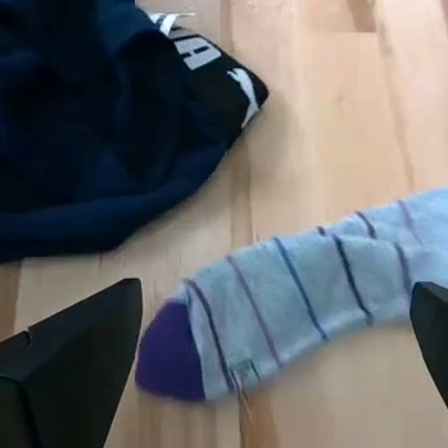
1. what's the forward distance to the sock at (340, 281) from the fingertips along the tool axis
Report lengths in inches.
3.4 inches
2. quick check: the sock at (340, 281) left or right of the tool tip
right
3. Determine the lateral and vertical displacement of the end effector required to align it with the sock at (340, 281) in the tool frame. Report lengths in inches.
1.5 inches right / 1.4 inches down
